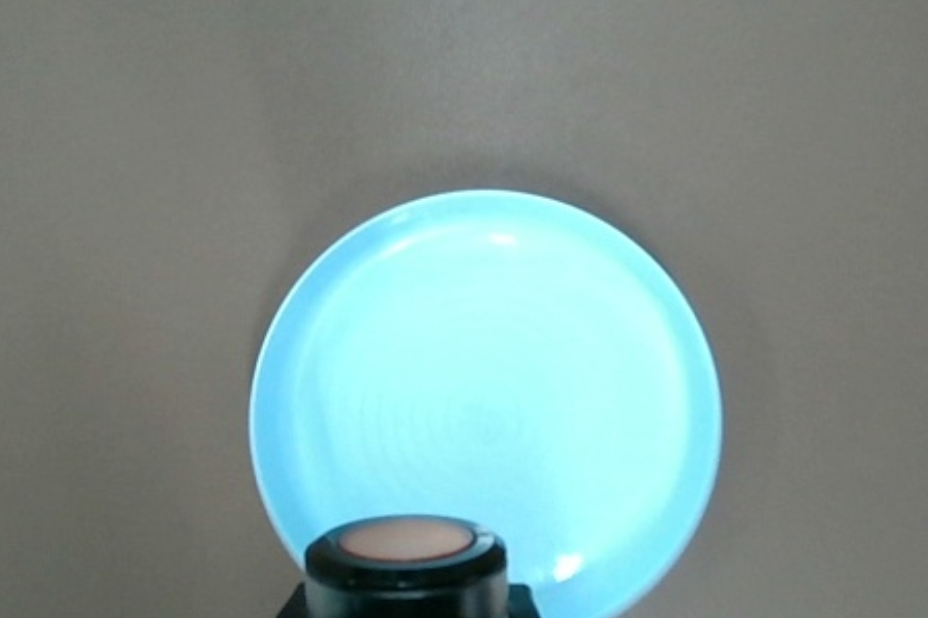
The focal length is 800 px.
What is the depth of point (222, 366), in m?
0.332
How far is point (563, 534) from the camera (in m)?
0.336
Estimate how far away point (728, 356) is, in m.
0.332
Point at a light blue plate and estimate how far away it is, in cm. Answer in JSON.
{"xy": [484, 360], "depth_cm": 32.7}
